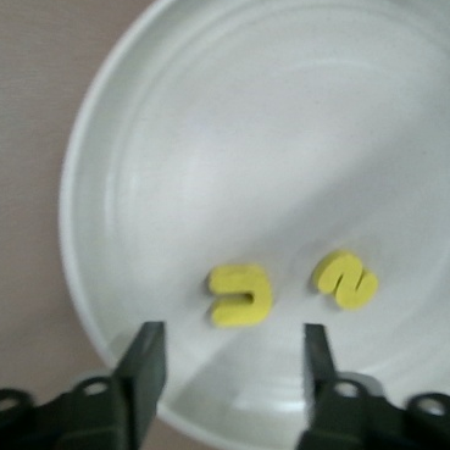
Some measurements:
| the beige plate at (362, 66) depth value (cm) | 18.0 |
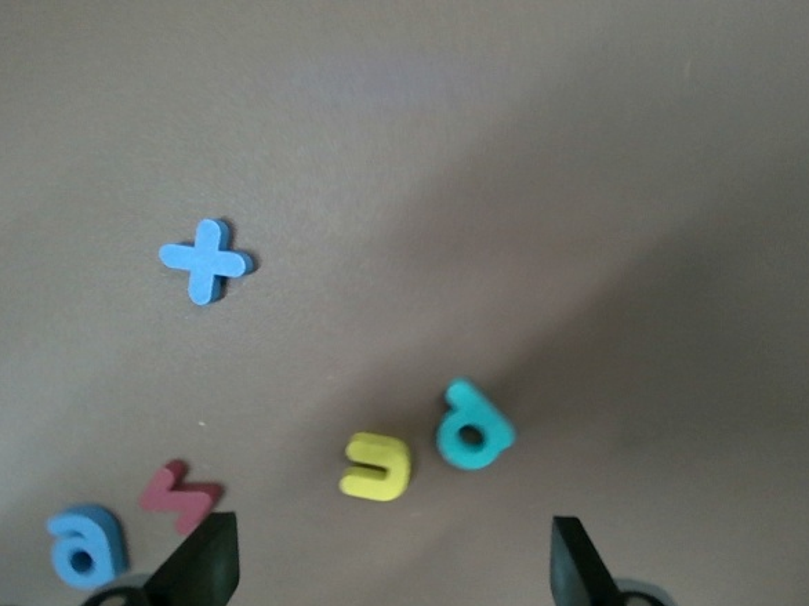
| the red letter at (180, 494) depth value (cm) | 20.4 |
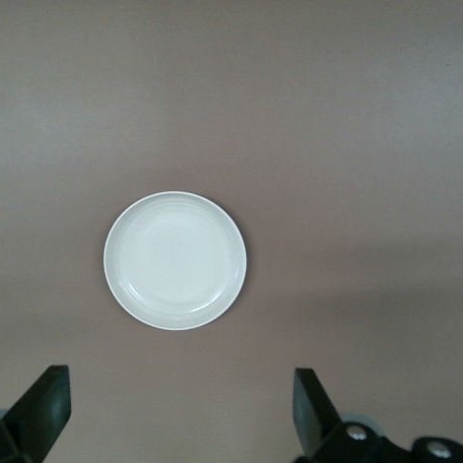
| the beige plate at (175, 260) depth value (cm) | 54.9 |
